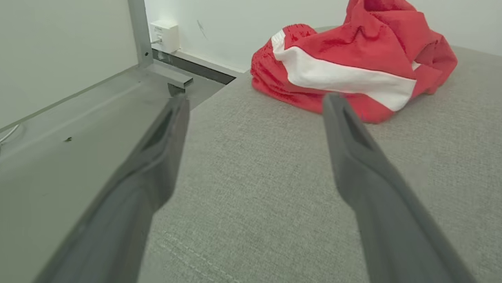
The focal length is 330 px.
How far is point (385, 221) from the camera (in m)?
0.07
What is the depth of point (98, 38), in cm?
85.9
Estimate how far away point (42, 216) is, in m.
0.63
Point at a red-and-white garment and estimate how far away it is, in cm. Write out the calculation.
Location: (361, 46)
Opposite edges: (286, 103), (426, 20)
Apparent span = sqrt((426 - 286)**2 + (103 - 20)**2) = 163 px
Physical span ~ 16.5 cm
Depth = focal length * physical span / apparent span = 330 * 16.5 / 163 = 33.4 cm
